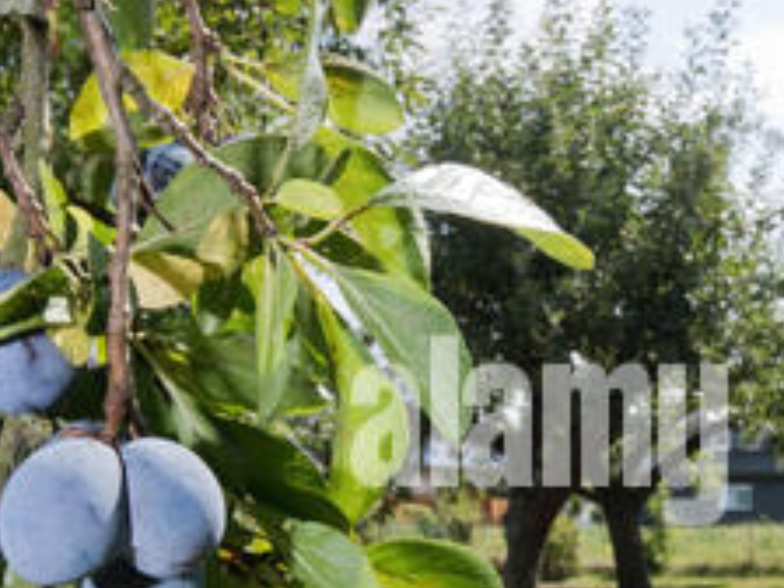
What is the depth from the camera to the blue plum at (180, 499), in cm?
46.8
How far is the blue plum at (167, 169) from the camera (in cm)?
66.1
